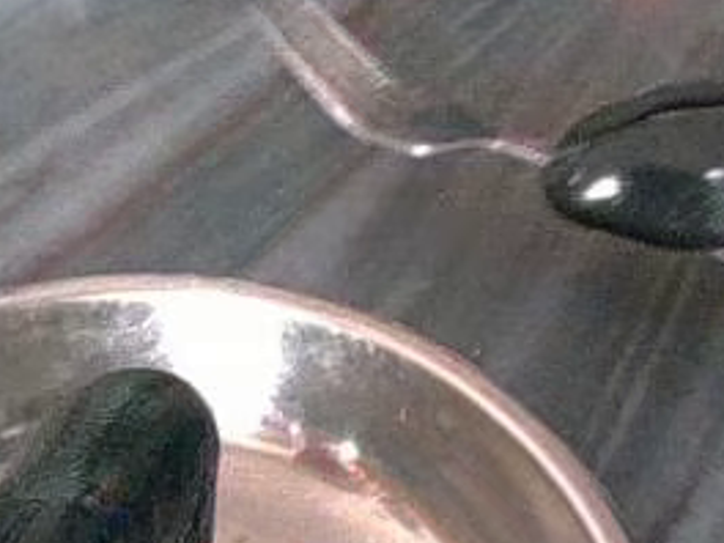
Where along the depth axis is the surface at (261, 393), counting from the camera?
a. 34.4 cm
b. 19.8 cm
c. 11.4 cm
b
Need the farther of the surface at (426, 226) and the surface at (297, 475) from the camera.
a. the surface at (426, 226)
b. the surface at (297, 475)
a
In the actual world, the surface at (382, 242) is how far from the surface at (700, 26)?
a. 7.4 cm
b. 15.3 cm
c. 31.7 cm
d. 3.5 cm
b
depth of the surface at (355, 61)
a. 33.0 cm
b. 20.5 cm
a
How far off is the surface at (130, 451) from whoever took this picture?
a. 1.8 cm
b. 0.8 cm
c. 8.6 cm
d. 3.9 cm
c
